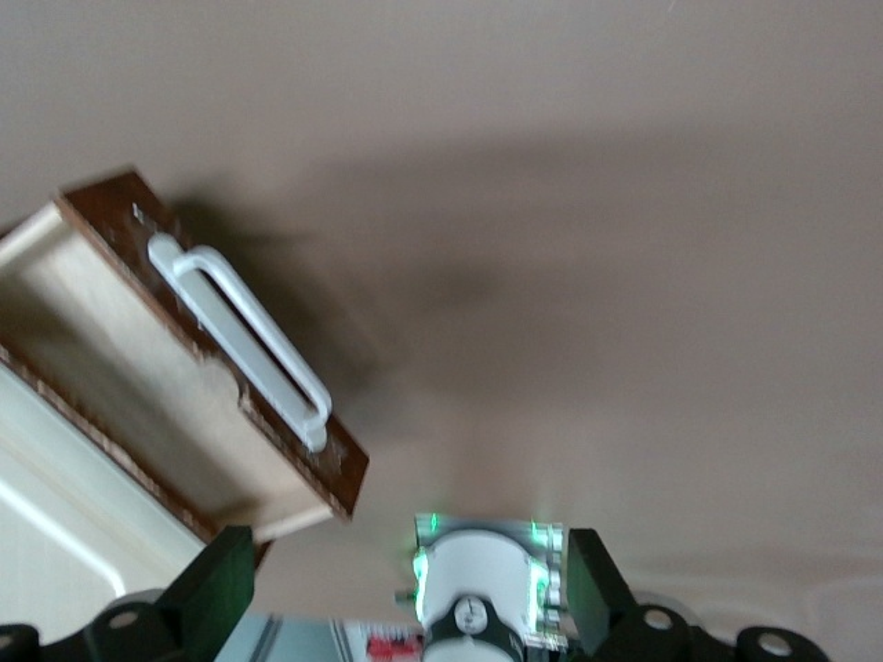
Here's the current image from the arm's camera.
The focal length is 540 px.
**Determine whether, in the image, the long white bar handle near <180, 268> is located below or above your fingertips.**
above

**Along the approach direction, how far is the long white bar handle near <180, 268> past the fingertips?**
24.2 cm

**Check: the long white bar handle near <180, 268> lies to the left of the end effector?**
yes

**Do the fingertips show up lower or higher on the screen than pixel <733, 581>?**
higher

